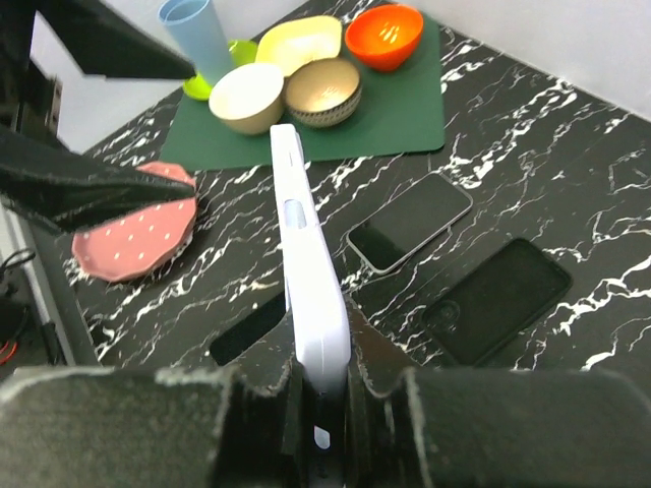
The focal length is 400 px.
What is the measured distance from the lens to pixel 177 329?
48.7 cm

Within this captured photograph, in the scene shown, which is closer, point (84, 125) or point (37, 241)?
point (37, 241)

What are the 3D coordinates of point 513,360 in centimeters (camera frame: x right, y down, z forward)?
(17.8, 10.9, 38.3)

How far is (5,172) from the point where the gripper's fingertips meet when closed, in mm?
153

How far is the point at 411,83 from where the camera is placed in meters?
0.594

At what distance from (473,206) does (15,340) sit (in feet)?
2.014

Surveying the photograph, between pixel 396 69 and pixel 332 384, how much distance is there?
62.0cm

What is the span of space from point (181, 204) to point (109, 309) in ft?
0.561

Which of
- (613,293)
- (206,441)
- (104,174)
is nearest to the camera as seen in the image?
(206,441)

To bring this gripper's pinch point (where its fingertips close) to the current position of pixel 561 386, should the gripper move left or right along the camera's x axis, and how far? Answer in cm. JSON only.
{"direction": "right", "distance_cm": 2.1}

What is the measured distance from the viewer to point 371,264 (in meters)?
0.458

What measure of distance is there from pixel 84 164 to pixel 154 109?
0.590 metres

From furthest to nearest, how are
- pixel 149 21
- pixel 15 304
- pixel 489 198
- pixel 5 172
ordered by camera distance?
pixel 149 21 > pixel 15 304 > pixel 489 198 > pixel 5 172

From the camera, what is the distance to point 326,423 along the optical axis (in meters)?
0.091

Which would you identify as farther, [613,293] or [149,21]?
[149,21]

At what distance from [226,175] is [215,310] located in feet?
0.706

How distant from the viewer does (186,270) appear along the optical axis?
52.6 cm

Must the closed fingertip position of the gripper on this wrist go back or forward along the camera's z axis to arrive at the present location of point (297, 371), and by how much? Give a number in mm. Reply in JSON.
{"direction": "back", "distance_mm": 65}

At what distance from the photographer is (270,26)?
80.2 centimetres

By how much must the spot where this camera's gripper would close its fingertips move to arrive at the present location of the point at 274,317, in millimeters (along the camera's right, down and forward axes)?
(-62, 60, 310)

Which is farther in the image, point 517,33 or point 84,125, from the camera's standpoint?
point 84,125

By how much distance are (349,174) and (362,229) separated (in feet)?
0.323

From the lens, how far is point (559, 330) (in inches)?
15.19

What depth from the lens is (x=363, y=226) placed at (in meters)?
0.485

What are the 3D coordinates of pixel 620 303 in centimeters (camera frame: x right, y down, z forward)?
(28.5, 5.4, 38.5)

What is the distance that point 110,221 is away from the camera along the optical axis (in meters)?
0.250

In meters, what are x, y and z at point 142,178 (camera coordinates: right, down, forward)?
(-0.106, -0.040, 0.225)
